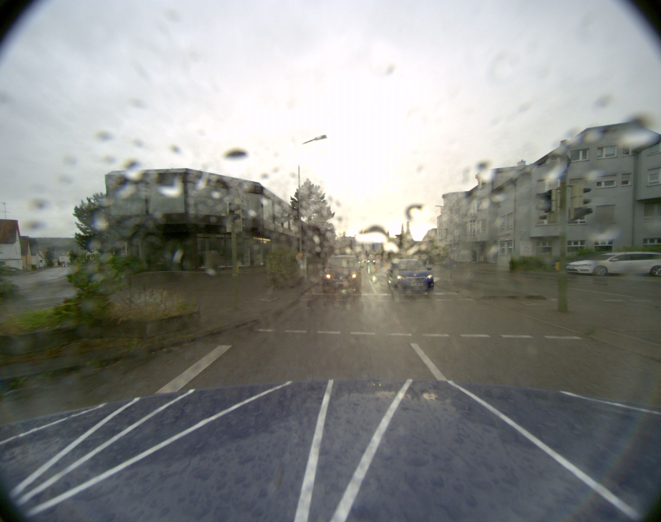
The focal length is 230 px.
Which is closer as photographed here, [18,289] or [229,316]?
[229,316]

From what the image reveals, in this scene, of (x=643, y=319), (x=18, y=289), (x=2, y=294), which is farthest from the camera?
(x=18, y=289)

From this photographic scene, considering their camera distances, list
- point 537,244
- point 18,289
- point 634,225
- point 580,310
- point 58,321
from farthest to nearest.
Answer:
point 537,244, point 634,225, point 18,289, point 580,310, point 58,321

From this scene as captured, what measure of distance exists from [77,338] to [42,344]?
390 mm

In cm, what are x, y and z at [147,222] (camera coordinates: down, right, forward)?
(-277, -1241, 1563)

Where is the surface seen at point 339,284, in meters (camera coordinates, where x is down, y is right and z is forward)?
(0.87, 0.31, 9.80)

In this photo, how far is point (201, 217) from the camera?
16.6 metres

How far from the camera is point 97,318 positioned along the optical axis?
4.15m

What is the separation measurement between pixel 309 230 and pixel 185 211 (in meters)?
21.0

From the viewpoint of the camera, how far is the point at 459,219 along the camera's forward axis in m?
36.4

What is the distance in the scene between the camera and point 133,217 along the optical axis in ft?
51.5

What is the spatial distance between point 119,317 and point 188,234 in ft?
47.8

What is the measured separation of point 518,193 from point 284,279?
26274mm

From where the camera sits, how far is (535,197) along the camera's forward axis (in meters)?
23.2

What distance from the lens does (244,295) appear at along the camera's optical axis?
9687 mm

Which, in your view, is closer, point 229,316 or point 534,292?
point 229,316

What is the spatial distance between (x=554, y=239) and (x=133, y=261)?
1473 inches

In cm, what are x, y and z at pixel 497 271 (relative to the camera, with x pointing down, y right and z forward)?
(75, 1530, 2137)

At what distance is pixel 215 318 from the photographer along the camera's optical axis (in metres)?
6.26

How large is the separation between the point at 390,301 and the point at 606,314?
567 cm

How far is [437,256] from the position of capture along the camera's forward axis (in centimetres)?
5062

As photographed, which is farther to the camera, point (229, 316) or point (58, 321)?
point (229, 316)

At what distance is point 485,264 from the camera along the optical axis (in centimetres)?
3145
